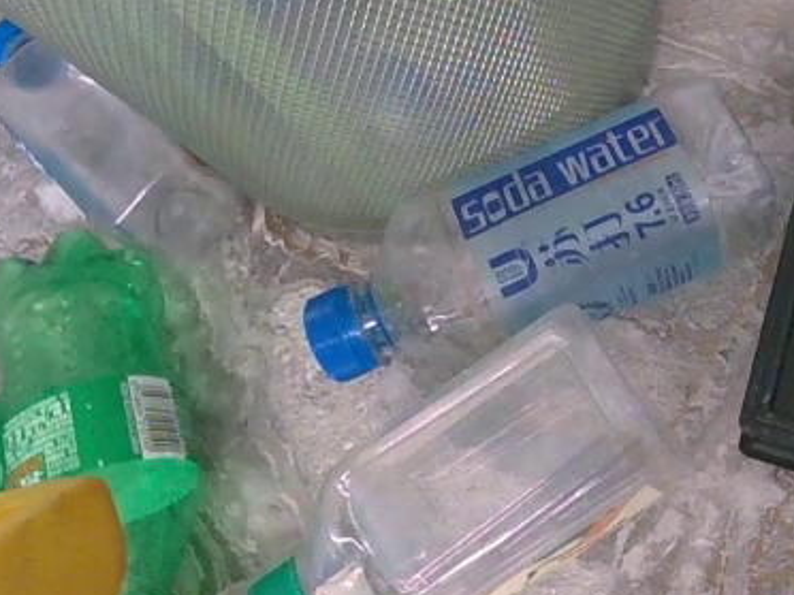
Question: If the green bottle seen at <90, 399> slid sideways at a constant speed, which way, right or left, would get it out of the photo later?
(a) left
(b) right
Answer: (b) right

Question: To list the blue-capped bottle seen at <637, 203> after the green bottle seen at <90, 399> when naming things across the image from one edge to the other, which edge, right or left, do you begin at?
(a) left
(b) right
Answer: (a) left

